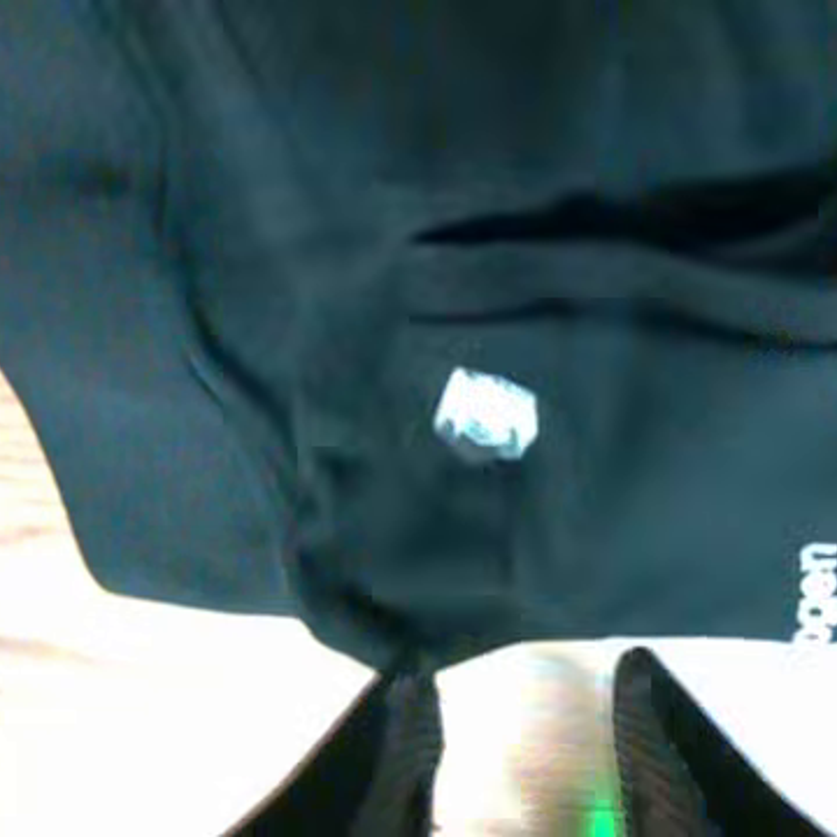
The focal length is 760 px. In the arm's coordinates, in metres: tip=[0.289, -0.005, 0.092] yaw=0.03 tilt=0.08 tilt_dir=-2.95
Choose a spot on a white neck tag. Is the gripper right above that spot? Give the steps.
White neck tag: pixel (484, 417)
Going straight down, the gripper lands at: (557, 374)
Offset right in the picture ≈ -0.018 m
Offset up in the picture ≈ -0.013 m
Picture right, in the arm's axes = (cos(yaw), sin(yaw)) = (cos(0.03), sin(0.03)) = (1.000, 0.030)
Picture up, in the arm's axes = (-sin(yaw), cos(yaw)) = (-0.030, 1.000)
Move = offset right * picture right + offset up * picture up = -0.018 * (1.000, 0.030) + (-0.013) * (-0.030, 1.000) = (-0.018, -0.014) m
Goal = tip + move = (0.289, -0.005) + (-0.018, -0.014) = (0.271, -0.019) m
Length of the move = sqrt((-0.018)^2 + (-0.014)^2) = 0.023 m
Lined up (within 0.02 m)? 0.023 >= 0.02, so no
